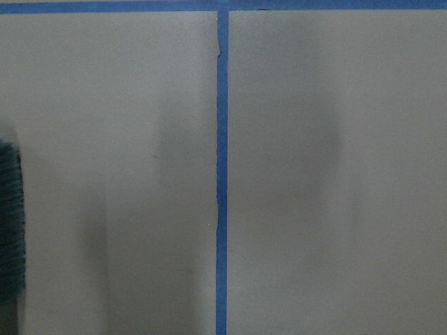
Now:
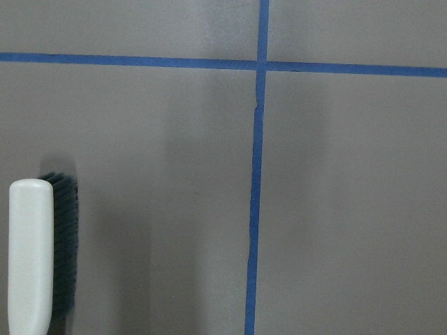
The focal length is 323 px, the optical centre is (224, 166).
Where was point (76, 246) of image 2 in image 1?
[23, 222]
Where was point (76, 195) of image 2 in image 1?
[19, 164]
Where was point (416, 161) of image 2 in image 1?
[406, 109]
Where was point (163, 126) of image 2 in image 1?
[112, 82]
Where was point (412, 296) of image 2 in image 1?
[404, 263]
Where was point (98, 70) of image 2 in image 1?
[36, 19]
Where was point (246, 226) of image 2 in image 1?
[213, 192]
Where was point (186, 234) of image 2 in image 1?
[145, 203]
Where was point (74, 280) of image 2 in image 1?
[23, 260]
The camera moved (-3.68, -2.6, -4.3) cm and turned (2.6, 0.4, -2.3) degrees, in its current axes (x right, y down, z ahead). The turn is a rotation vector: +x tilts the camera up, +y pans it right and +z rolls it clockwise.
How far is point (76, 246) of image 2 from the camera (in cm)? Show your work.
Same point in image 1: (23, 222)
Lens distortion: small
With the camera's turn undone = (23, 222) rotated by (-2.6, -0.4, 2.3) degrees = (16, 229)
Disparity in x = 16 - 76 = -60 px
Pixels from centre = 16 - 224 = -208 px
Depth = (focal length * move right - pixels from centre * move ahead) / disparity = (323 * (-3.68) - (-208) * (-4.3)) / (-60) = (-1188.64 - 894.4) / (-60) = -2083.04 / (-60) = 34.7 cm
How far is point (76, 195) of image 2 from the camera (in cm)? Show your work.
Same point in image 1: (19, 164)
Lens distortion: small
With the camera's turn undone = (19, 164) rotated by (-2.6, -0.4, 2.3) degrees = (16, 170)
Disparity in x = 16 - 76 = -60 px
Pixels from centre = 16 - 224 = -208 px
Depth = (focal length * move right - pixels from centre * move ahead) / disparity = (323 * (-3.68) - (-208) * (-4.3)) / (-60) = (-1188.64 - 894.4) / (-60) = -2083.04 / (-60) = 34.7 cm
